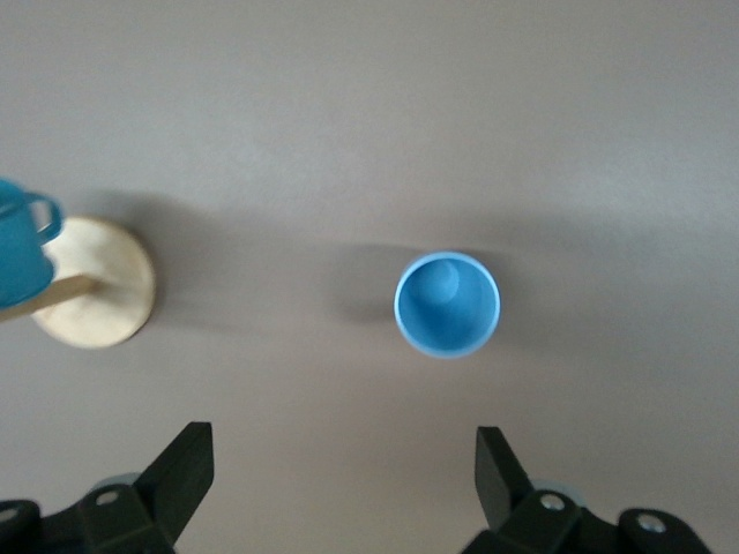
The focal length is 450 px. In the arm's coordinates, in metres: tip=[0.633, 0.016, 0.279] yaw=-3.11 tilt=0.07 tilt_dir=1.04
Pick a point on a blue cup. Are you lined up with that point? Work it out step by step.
Blue cup: pixel (27, 270)
Spot straight below the gripper: (372, 304)
Offset right in the picture ≈ -0.237 m
Offset up in the picture ≈ 0.054 m
Picture right, in the arm's axes = (cos(yaw), sin(yaw)) = (cos(-3.11), sin(-3.11)) = (-1.000, -0.032)
Picture up, in the arm's axes = (-sin(yaw), cos(yaw)) = (0.032, -1.000)
Move = offset right × picture right + offset up × picture up = -0.237 × (-1.000, -0.032) + 0.054 × (0.032, -1.000) = (0.239, -0.046) m
Goal = tip + move = (0.633, 0.016) + (0.239, -0.046) = (0.872, -0.030) m
Length of the move = √(0.239² + (-0.046)²) = 0.243 m
Lined up (within 0.02 m)? 0.243 ≥ 0.02, so no
